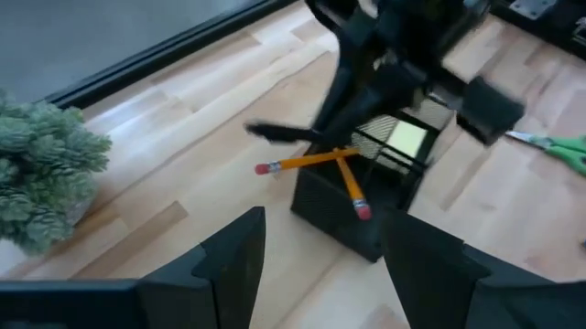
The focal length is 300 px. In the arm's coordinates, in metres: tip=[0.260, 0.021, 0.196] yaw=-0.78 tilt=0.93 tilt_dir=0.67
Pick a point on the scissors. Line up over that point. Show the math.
Scissors: at (566, 149)
Going straight down, the gripper lands at: (273, 302)
Gap right in the image ≈ 0.375 m
Gap up in the image ≈ 0.185 m
Image right, in the arm's axes = (cos(yaw), sin(yaw)) = (cos(-0.78), sin(-0.78)) = (0.711, -0.703)
Image up, in the arm's axes = (-sin(yaw), cos(yaw)) = (0.703, 0.711)
Move = gap right × image right + gap up × image up = 0.375 × (0.711, -0.703) + 0.185 × (0.703, 0.711) = (0.397, -0.132) m
Target = tip + move = (0.260, 0.021) + (0.397, -0.132) = (0.657, -0.111) m
Length of the move = √(0.397² + (-0.132)²) = 0.418 m
Lined up to begin with (within 0.02 m)? 0.418 ≥ 0.02, so no
